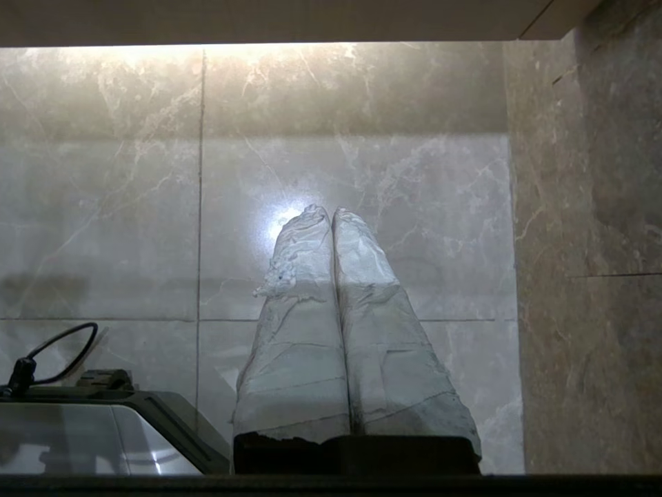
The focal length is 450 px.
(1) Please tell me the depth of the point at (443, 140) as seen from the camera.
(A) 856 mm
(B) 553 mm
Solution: (A)
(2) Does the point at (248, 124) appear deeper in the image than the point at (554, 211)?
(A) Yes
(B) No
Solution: (A)
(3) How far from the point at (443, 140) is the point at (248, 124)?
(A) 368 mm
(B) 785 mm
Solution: (A)
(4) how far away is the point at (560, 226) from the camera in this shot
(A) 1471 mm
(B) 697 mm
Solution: (B)
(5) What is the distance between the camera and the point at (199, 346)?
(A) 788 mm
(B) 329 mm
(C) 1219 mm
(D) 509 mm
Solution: (A)
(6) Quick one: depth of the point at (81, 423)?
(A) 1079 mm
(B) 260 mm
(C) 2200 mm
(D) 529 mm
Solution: (D)
